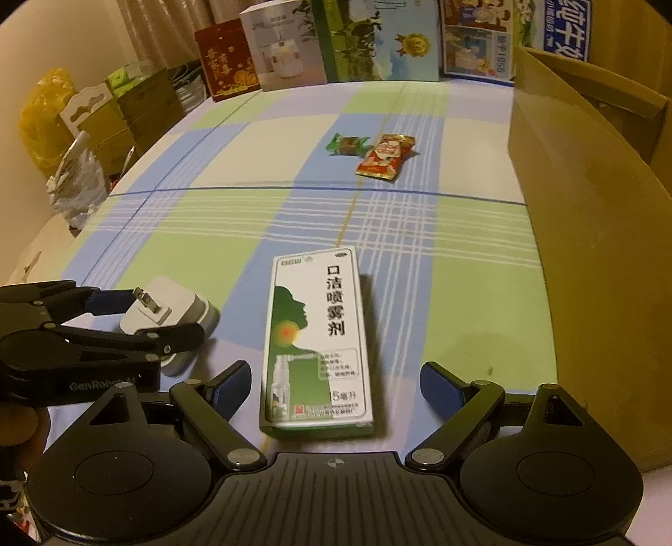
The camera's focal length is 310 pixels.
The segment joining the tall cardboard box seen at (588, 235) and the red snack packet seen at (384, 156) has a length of 20.9 cm.
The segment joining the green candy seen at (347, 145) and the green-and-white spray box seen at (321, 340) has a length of 24.5 cm.
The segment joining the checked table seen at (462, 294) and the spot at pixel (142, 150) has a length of 119.2 cm.
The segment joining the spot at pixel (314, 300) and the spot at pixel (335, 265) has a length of 2.4 cm.
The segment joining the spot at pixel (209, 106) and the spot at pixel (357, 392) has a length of 63.6 cm.
